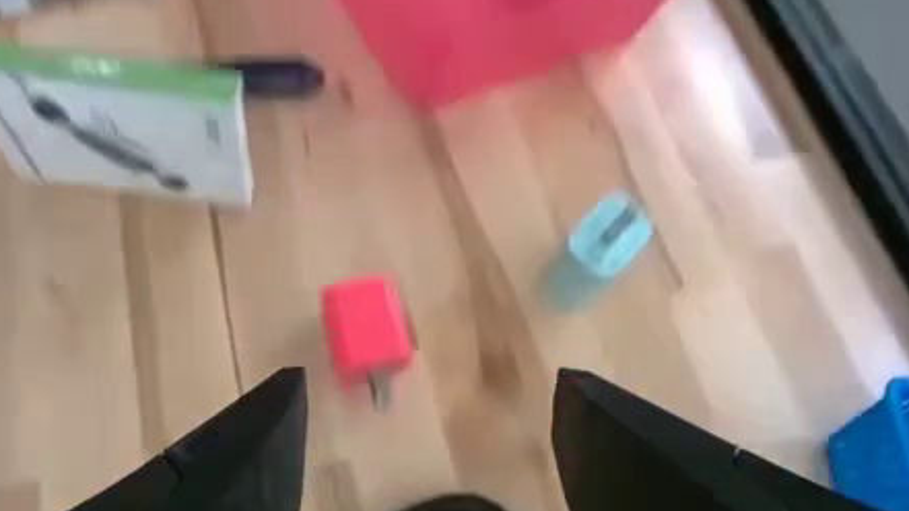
Can you say whether moving the gripper left would take it away from the pale teal cube at (607,235)? Answer in JSON.
Answer:
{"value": true}
In image coordinates, is the pale teal cube at (607,235) located right or left of the pink cube at (365,326)? Answer in JSON.
Answer:
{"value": "right"}
Tell me if the pale teal cube at (607,235) is up or down from the pink cube at (365,326) in this photo. Answer in JSON.
Answer:
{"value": "up"}
